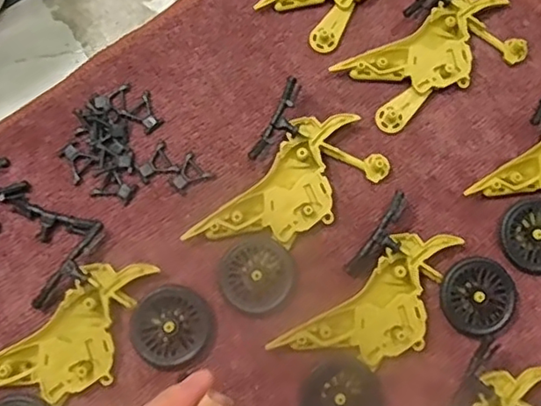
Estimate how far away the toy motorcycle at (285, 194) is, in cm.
30.4
